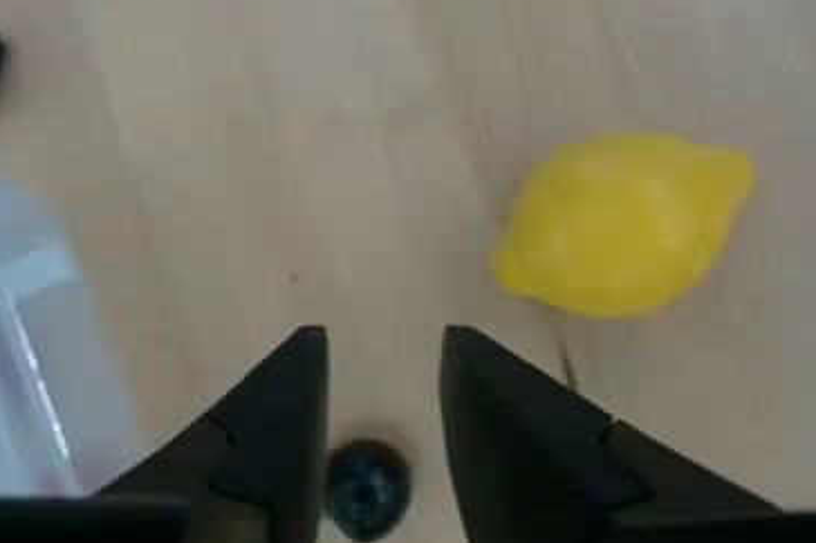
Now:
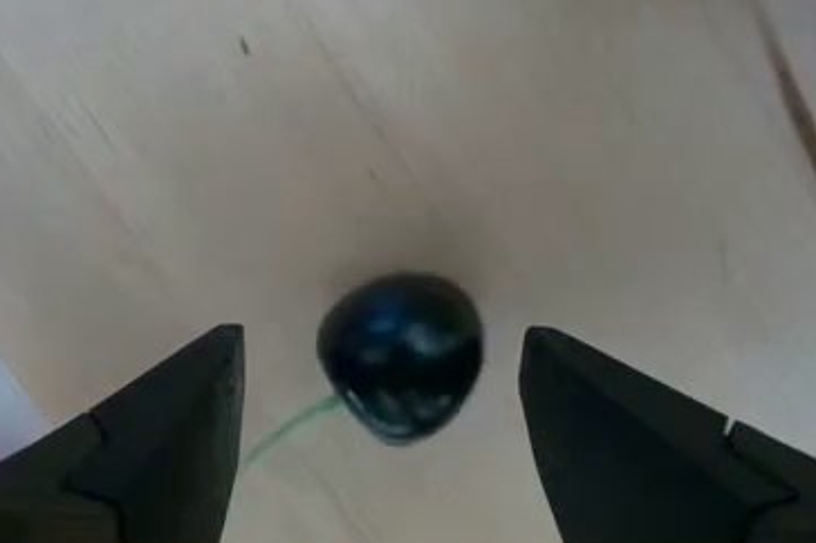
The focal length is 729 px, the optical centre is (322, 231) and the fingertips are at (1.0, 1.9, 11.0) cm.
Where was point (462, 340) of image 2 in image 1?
[398, 488]
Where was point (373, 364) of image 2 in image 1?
[348, 490]
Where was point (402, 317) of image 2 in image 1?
[369, 465]
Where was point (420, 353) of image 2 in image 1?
[375, 489]
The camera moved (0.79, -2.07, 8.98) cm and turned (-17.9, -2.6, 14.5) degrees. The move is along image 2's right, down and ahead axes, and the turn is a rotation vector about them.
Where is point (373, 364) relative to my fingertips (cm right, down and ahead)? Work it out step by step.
Match in image 1: (348, 490)
Lens distortion: small
With the camera's turn undone = (348, 490) rotated by (17.9, 2.6, -14.5) degrees = (412, 237)
Parallax in y = 237 − 364 = -127 px
Pixels from centre = 237 − 231 = 6 px
Depth = (focal length × move down − pixels from centre × move ahead) ÷ parallax = (729 × (-2.07) − 6 × 8.98) ÷ (-127) = (-1509.03 − 53.88) ÷ (-127) = -1562.91 ÷ (-127) = 12.3 cm
Right of the camera = (x − centre x) × depth ÷ focal length = (373 − 322) × 12.3 ÷ 729 = 0.9 cm
Down from the camera = (y − centre y) × depth ÷ focal length = (364 − 231) × 12.3 ÷ 729 = 2.2 cm
From the fingertips = (right, down, depth) − fingertips = (0.9, 2.2, 12.3) − (1.0, 1.9, 11.0) = (-0.1, 0.3, 1.3) cm
Between the fingers? maybe
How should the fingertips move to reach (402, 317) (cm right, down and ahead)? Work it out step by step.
Match in image 1: (369, 465)
Lens distortion: small
With the camera's turn undone = (369, 465) rotated by (17.9, 2.6, -14.5) degrees = (426, 210)
Parallax in y = 210 − 317 = -107 px
Pixels from centre = 210 − 231 = -21 px
Depth = (focal length × move down − pixels from centre × move ahead) ÷ parallax = (729 × (-2.07) − (-21) × 8.98) ÷ (-107) = (-1509.03 − (-188.58)) ÷ (-107) = -1320.45 ÷ (-107) = 12.3 cm
Right of the camera = (x − centre x) × depth ÷ focal length = (402 − 322) × 12.3 ÷ 729 = 1.3 cm
Down from the camera = (y − centre y) × depth ÷ focal length = (317 − 231) × 12.3 ÷ 729 = 1.5 cm
From the fingertips = (right, down, depth) − fingertips = (1.3, 1.5, 12.3) − (1.0, 1.9, 11.0) = (0.3, -0.4, 1.3) cm
Between the fingers? maybe
